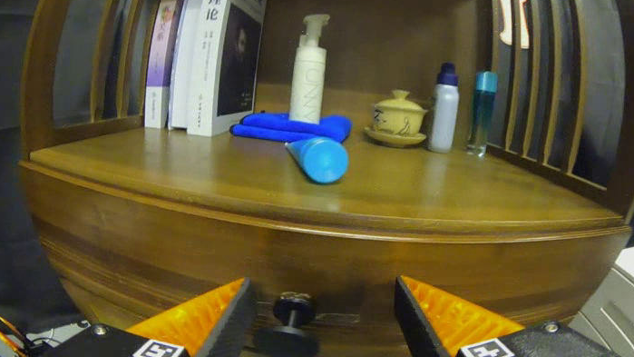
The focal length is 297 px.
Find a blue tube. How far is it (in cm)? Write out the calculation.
Location: (319, 159)
Edge pixels: (300, 170), (340, 144)
Span in pixels = sqrt((340 - 300)**2 + (170 - 144)**2) = 48 px
Physical span ~ 3.5 cm
Depth = focal length * physical span / span in pixels = 297 * 3.5 / 48 = 21.7 cm
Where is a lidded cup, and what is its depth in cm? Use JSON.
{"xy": [399, 117], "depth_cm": 36.7}
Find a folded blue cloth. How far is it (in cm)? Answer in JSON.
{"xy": [291, 127], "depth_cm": 35.4}
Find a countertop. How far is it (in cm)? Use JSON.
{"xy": [443, 196], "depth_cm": 19.3}
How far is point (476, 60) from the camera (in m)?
0.45
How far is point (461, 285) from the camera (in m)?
0.14
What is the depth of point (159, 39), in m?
0.33
